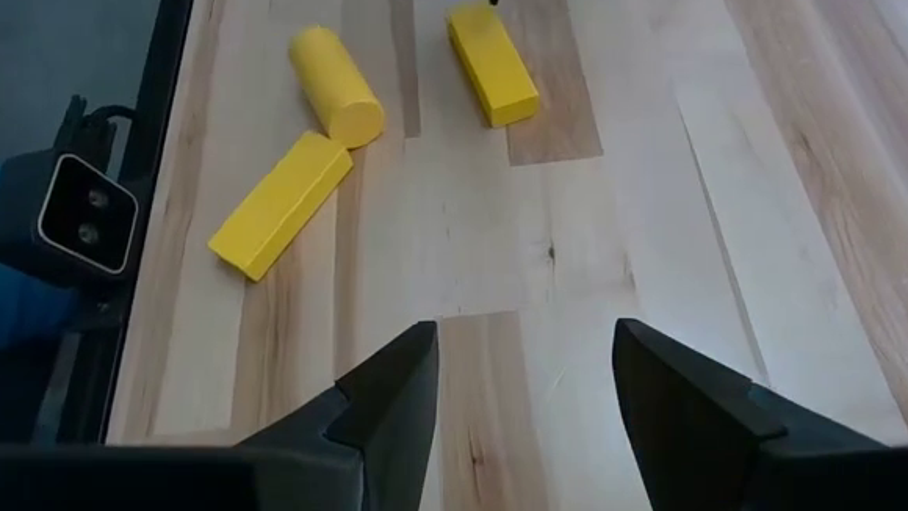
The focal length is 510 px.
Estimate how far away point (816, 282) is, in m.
0.214
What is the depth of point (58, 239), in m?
0.200
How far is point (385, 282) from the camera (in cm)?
23.0
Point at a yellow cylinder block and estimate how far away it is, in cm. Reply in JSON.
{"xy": [337, 90], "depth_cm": 24.4}
